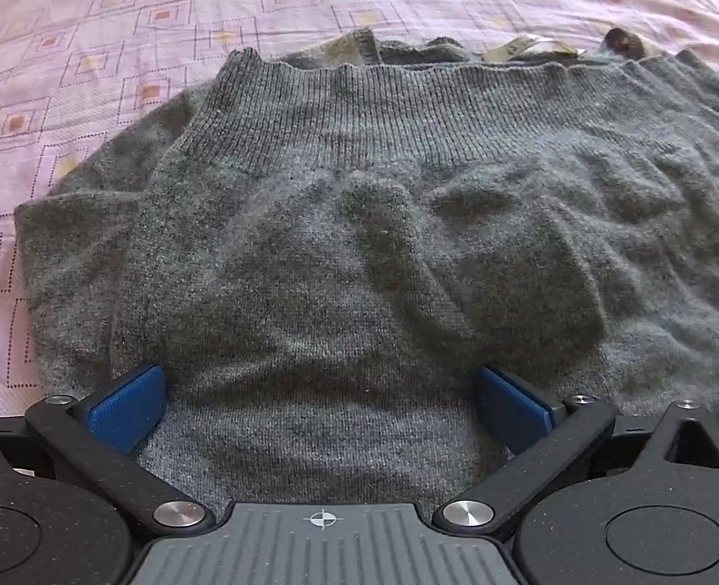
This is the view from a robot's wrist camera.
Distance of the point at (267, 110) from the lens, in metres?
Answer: 0.197 m
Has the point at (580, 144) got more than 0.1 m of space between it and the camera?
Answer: yes
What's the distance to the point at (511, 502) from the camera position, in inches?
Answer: 2.7 in
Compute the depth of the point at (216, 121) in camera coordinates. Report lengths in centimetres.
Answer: 18.6 cm
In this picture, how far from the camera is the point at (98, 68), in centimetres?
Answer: 23.1 cm
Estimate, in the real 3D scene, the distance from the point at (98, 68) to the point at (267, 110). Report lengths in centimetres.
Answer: 12.6 cm
